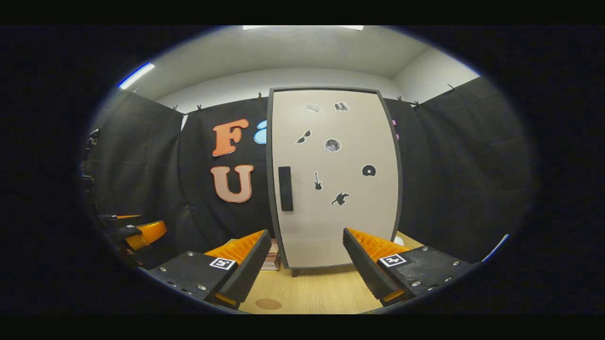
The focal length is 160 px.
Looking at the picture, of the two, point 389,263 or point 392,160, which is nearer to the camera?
point 389,263

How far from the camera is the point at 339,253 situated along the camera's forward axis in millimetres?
408

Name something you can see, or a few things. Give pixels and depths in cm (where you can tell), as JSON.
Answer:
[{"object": "coaster", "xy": [268, 304]}, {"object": "black vertical handle", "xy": [285, 188], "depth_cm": 39.3}, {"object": "tall cabinet", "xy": [333, 174], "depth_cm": 40.7}, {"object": "table", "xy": [321, 292]}]

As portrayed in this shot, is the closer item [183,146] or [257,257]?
[257,257]

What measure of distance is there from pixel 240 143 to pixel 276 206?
71.5 cm

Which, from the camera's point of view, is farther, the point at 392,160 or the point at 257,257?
the point at 392,160

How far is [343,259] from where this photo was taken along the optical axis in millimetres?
407

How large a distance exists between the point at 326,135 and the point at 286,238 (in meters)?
0.363

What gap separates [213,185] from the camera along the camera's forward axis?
0.906 m

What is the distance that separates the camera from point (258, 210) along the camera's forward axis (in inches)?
36.13

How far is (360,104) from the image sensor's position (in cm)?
42.6

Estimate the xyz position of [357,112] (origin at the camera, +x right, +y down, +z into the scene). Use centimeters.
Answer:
(17.2, -22.2, 42.1)

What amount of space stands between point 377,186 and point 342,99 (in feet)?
1.087

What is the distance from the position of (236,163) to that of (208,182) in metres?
0.270

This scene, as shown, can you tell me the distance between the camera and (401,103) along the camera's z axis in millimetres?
1000

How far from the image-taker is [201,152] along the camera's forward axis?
913 mm

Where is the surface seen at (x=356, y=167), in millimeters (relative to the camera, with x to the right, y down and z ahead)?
(149, -19, 407)

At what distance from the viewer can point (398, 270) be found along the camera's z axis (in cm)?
5.6
